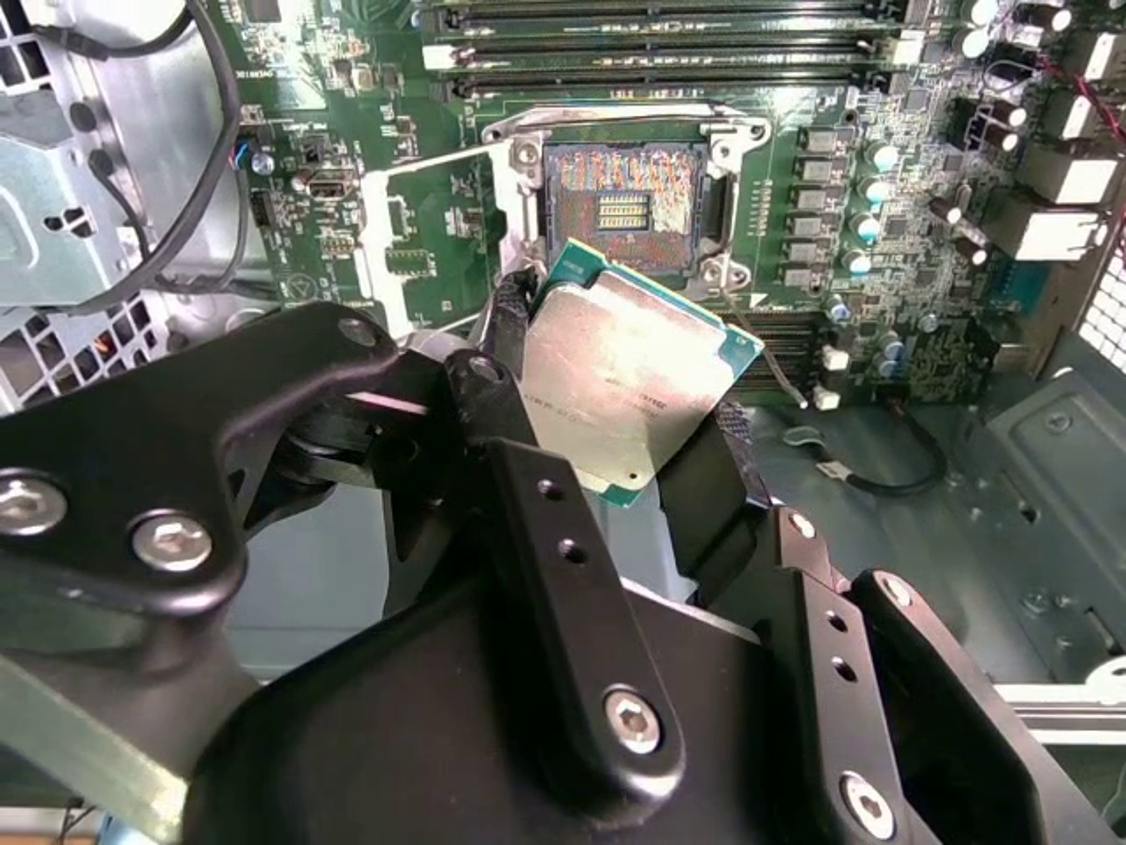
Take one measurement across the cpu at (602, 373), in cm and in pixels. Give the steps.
Real size ≈ 4.1 cm
Endpoints: (526, 332), (697, 426)
Size in pixels = √((697 − 526)² + (426 − 332)²) = 195 px
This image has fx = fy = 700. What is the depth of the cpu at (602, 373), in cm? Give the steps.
Distance = focal length × real size / size in pixels = 700 × 4.1 / 195 = 14.7 cm
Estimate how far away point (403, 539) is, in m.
0.106
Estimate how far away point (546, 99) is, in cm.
24.2
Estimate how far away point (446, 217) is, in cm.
27.0
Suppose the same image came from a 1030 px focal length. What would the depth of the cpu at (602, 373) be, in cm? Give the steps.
Distance = focal length × real size / size in pixels = 1030 × 4.1 / 195 = 21.7 cm
